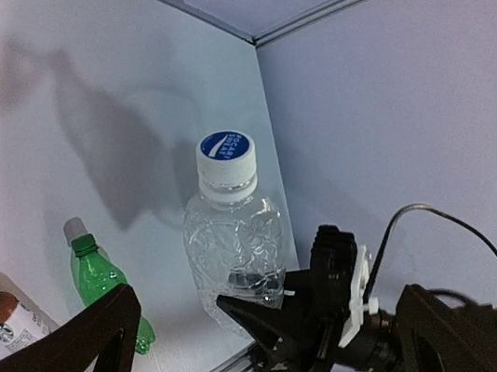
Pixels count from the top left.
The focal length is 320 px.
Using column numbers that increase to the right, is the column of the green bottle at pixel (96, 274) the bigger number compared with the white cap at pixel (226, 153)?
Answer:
No
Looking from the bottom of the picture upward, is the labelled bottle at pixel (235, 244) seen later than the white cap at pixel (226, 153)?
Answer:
No
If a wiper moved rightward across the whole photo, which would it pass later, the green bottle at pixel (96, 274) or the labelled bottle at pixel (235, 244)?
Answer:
The labelled bottle
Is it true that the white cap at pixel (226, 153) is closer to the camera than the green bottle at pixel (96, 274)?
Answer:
Yes
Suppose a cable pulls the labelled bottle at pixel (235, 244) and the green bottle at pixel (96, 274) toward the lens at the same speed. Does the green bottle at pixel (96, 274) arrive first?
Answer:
No
